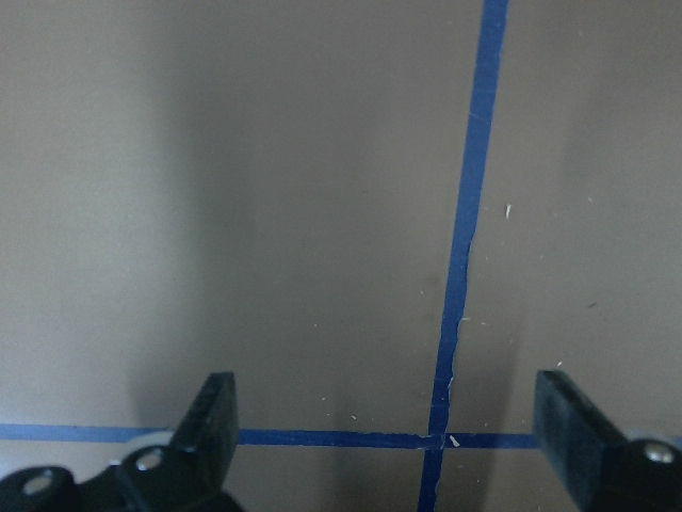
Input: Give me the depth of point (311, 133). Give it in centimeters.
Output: 20.7 cm.
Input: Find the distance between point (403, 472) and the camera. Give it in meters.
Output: 0.270 m.
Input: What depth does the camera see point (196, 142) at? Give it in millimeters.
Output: 208 mm.
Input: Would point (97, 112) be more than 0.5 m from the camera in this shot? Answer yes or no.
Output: No.
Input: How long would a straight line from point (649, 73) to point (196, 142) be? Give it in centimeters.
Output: 18.8 cm.
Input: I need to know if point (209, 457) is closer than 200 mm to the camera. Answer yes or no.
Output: Yes.
